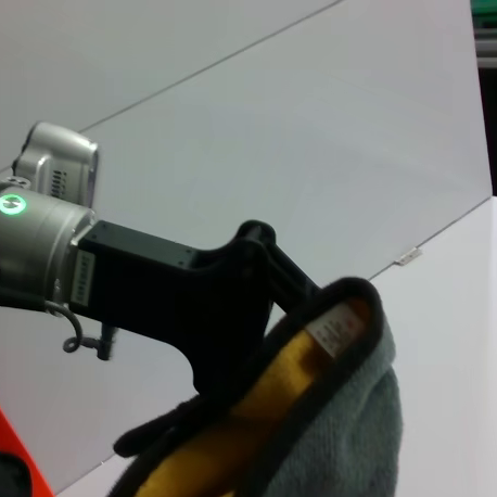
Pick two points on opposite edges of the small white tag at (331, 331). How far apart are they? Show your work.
Actual size ≈ 1.8 cm
Endpoints: (319, 343), (353, 312)
Size in the image = √((353 - 319)² + (343 - 312)²) = 46 px
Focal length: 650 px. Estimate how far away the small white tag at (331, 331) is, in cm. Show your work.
Distance from the camera = focal length × actual size / size in the image = 650 × 1.8 / 46 = 25.4 cm
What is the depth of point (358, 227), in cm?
96.4
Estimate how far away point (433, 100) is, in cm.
97.0
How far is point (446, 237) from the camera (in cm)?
101.5
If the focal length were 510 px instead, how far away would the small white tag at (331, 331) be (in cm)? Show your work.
Distance from the camera = focal length × actual size / size in the image = 510 × 1.8 / 46 = 20.0 cm
